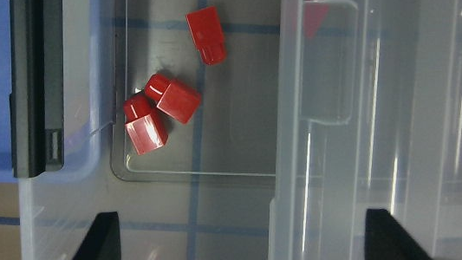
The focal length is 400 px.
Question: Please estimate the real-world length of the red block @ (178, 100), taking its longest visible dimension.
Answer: 0.058 m

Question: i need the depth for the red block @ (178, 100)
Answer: 0.411 m

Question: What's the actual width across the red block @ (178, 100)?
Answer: 0.036 m

